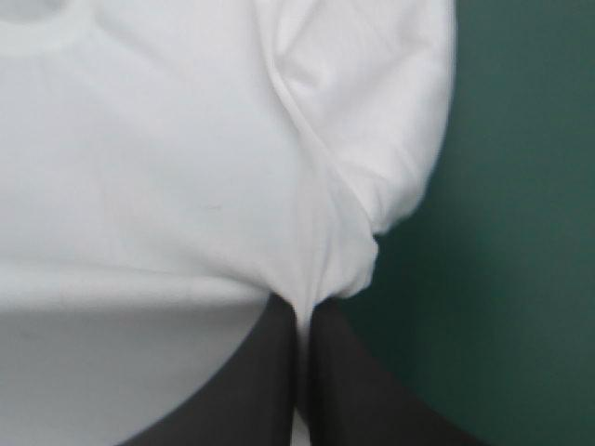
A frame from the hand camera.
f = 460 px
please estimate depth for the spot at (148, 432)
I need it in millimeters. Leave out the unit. 61
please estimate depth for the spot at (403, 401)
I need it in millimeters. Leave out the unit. 71
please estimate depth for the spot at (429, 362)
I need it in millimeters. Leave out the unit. 256
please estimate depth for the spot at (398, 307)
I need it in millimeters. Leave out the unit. 258
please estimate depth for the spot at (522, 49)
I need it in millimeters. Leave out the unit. 240
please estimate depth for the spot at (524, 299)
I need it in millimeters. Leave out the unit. 240
